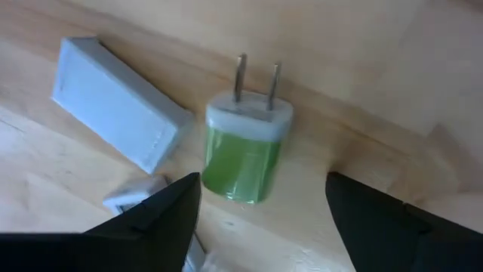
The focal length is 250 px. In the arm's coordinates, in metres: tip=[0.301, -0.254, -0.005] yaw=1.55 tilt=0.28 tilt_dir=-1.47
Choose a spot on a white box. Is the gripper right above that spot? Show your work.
White box: at (117, 102)
Spot straight below the gripper: (266, 180)
Gap right in the picture ~ -0.061 m
Gap up in the picture ~ 0.035 m
Picture right, in the arm's axes = (cos(yaw), sin(yaw)) = (cos(1.55), sin(1.55)) = (0.021, 1.000)
Picture up, in the arm's axes = (-sin(yaw), cos(yaw)) = (-1.000, 0.021)
Move = gap right * picture right + gap up * picture up = -0.061 * (0.021, 1.000) + 0.035 * (-1.000, 0.021) = (-0.036, -0.060) m
Target = tip + move = (0.301, -0.254) + (-0.036, -0.060) = (0.265, -0.314) m
Distance to move = sqrt((-0.036)**2 + (-0.060)**2) = 0.070 m
Lined up (within 0.02 m)? 0.070 >= 0.02, so no
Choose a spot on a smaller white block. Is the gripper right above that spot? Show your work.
Smaller white block: at (136, 194)
Spot straight below the gripper: (266, 180)
Gap right in the picture ~ -0.066 m
Gap up in the picture ~ -0.014 m
Picture right, in the arm's axes = (cos(yaw), sin(yaw)) = (cos(1.55), sin(1.55)) = (0.021, 1.000)
Picture up, in the arm's axes = (-sin(yaw), cos(yaw)) = (-1.000, 0.021)
Move = gap right * picture right + gap up * picture up = -0.066 * (0.021, 1.000) + (-0.014) * (-1.000, 0.021) = (0.013, -0.066) m
Target = tip + move = (0.301, -0.254) + (0.013, -0.066) = (0.314, -0.320) m
Distance to move = sqrt(0.013**2 + (-0.066)**2) = 0.067 m
Lined up (within 0.02 m)? 0.067 >= 0.02, so no
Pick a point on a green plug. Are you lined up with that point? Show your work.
Green plug: at (247, 149)
Spot straight below the gripper: (266, 180)
Gap right in the picture ~ -0.003 m
Gap up in the picture ~ 0.023 m
Picture right, in the arm's axes = (cos(yaw), sin(yaw)) = (cos(1.55), sin(1.55)) = (0.021, 1.000)
Picture up, in the arm's axes = (-sin(yaw), cos(yaw)) = (-1.000, 0.021)
Move = gap right * picture right + gap up * picture up = -0.003 * (0.021, 1.000) + 0.023 * (-1.000, 0.021) = (-0.023, -0.003) m
Target = tip + move = (0.301, -0.254) + (-0.023, -0.003) = (0.278, -0.257) m
Distance to move = sqrt((-0.023)**2 + (-0.003)**2) = 0.023 m
Lined up (within 0.02 m)? 0.023 >= 0.02, so no
